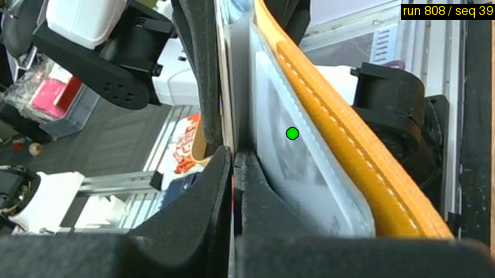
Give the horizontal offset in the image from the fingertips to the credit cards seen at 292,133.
Should be 1.4cm to the right.

